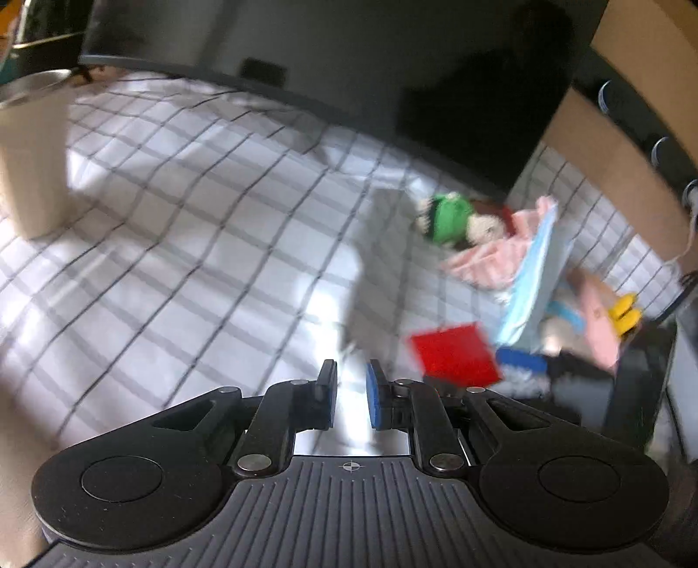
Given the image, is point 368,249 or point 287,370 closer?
point 287,370

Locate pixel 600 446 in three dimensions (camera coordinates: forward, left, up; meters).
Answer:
(0.052, -0.057, -0.035)

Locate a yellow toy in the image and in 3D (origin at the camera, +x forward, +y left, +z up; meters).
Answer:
(624,313), at (0.406, -0.455, -0.036)

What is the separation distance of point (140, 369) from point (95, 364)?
31 millimetres

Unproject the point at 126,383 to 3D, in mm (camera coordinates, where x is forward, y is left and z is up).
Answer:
(152, 133, -54)

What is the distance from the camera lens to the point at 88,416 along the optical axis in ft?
0.423

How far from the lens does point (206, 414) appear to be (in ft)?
0.248

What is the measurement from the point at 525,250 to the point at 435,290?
12.7 centimetres

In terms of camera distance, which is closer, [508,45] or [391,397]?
[391,397]

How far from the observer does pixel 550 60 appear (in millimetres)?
247

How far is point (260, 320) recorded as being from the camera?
0.222 m

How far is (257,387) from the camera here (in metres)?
0.190

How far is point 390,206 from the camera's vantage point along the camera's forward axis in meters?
0.356

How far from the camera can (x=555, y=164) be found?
430 millimetres

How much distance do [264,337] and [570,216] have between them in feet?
1.713

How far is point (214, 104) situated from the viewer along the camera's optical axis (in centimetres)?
31.7

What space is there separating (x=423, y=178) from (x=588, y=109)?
0.318m

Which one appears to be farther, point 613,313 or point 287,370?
point 613,313
